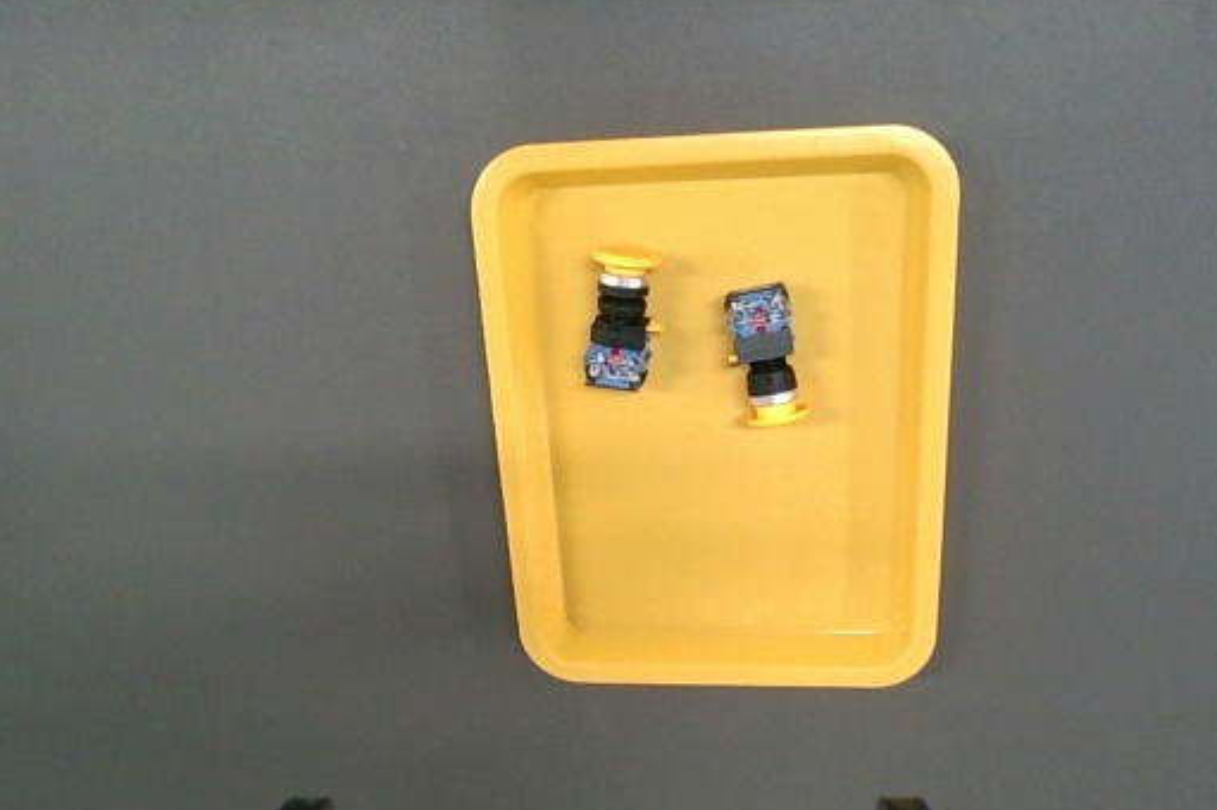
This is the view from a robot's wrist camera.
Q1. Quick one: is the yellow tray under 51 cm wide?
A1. Yes

